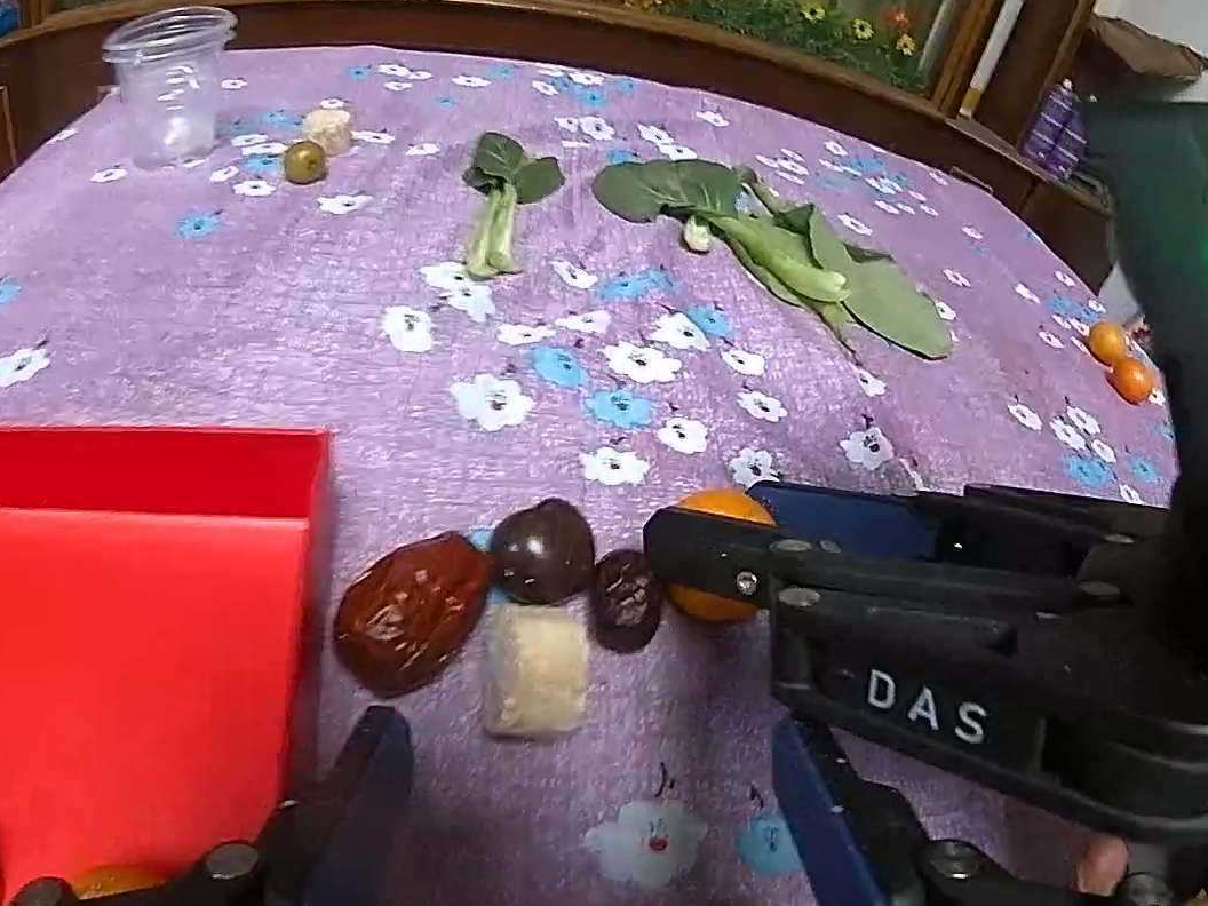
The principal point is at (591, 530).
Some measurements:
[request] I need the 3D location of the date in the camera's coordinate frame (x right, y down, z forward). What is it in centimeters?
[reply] (-3.9, 1.7, 15.2)
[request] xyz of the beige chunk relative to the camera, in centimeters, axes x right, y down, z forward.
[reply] (-1.2, 2.9, 14.3)
